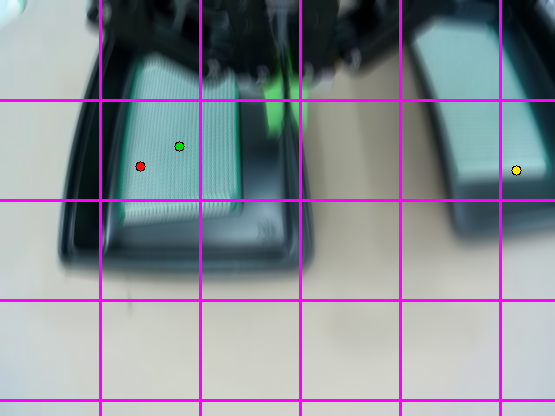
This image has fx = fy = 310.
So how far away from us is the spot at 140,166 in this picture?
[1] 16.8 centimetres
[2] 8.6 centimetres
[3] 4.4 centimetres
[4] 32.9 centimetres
1

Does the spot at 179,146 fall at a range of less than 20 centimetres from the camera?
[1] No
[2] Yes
2

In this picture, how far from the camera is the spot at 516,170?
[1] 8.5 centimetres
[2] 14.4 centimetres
2

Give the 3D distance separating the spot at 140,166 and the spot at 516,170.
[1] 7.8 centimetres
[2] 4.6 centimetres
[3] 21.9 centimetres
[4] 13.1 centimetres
3

